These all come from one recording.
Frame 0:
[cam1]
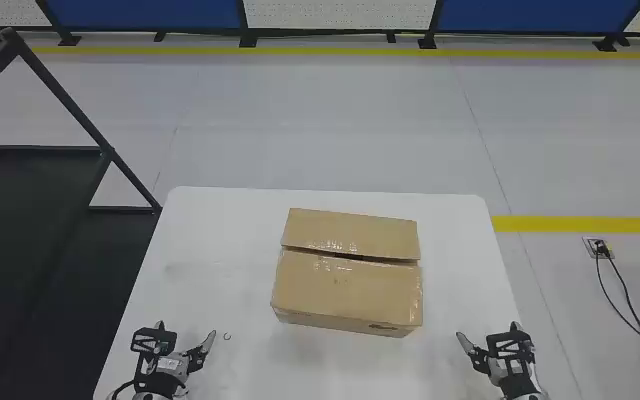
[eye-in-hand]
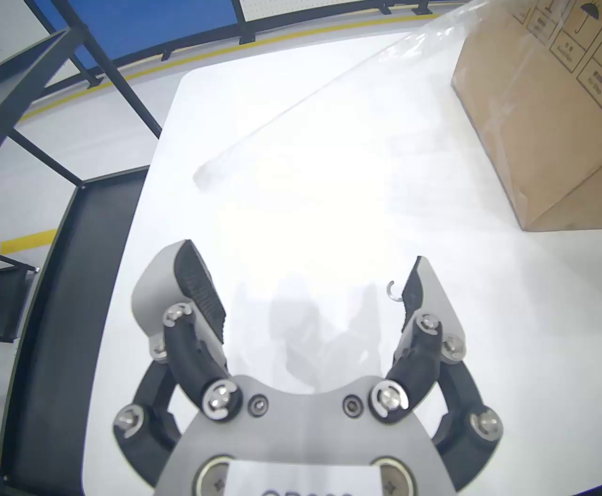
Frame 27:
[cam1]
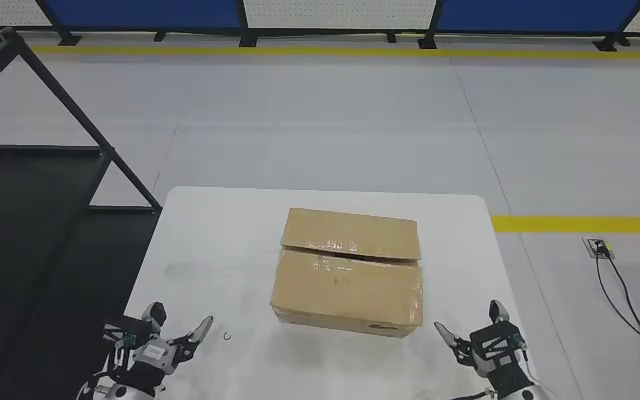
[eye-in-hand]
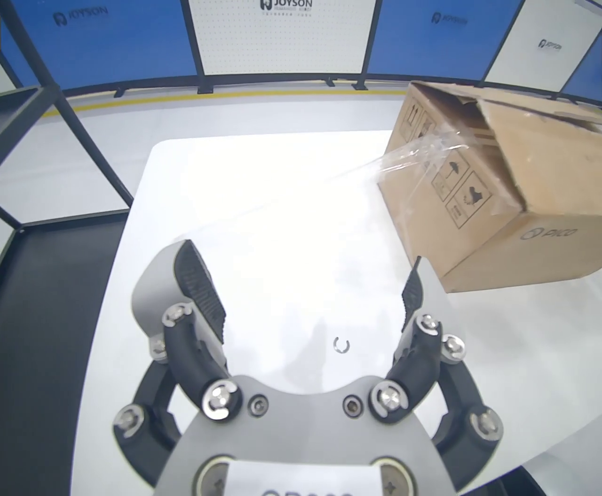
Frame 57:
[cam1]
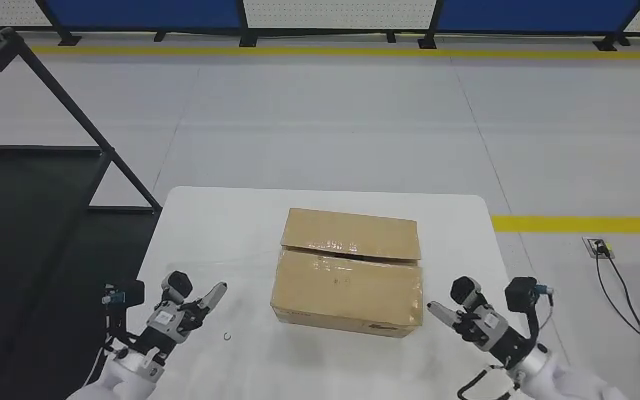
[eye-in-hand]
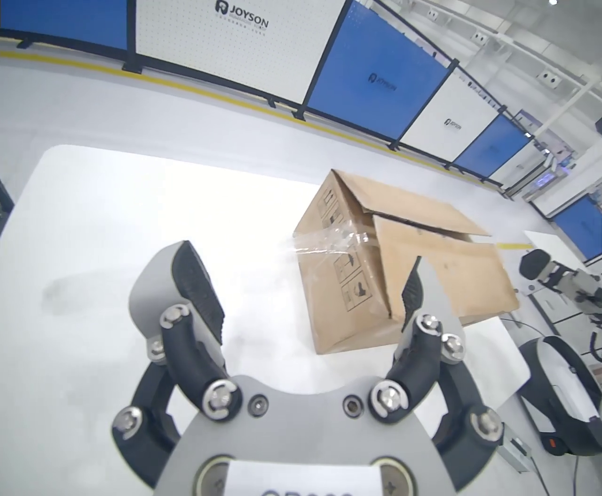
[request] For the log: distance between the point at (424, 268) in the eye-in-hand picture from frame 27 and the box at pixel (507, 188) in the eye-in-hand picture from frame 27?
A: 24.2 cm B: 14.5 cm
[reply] B
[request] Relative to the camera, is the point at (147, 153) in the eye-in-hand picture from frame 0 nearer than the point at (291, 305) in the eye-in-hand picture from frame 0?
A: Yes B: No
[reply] B
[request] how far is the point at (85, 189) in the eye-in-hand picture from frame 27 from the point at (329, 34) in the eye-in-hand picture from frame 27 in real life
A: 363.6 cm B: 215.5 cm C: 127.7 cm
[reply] B
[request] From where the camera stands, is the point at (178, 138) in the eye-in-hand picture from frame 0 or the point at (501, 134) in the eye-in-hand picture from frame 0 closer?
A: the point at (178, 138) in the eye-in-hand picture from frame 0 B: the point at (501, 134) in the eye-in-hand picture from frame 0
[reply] B
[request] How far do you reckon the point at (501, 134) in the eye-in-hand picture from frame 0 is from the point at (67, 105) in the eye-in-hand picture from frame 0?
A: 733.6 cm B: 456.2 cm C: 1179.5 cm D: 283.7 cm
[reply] D
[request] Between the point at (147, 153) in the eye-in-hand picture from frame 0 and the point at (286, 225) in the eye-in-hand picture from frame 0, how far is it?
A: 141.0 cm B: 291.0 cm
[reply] A
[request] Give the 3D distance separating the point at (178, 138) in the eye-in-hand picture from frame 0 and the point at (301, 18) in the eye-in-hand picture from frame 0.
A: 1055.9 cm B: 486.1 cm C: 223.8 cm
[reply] C
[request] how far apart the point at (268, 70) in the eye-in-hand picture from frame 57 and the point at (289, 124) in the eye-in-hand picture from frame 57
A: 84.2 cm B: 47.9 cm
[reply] B
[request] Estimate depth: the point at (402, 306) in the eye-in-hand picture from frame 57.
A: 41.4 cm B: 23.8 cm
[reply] B
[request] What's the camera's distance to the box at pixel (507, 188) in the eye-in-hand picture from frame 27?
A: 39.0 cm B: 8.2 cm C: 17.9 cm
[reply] C
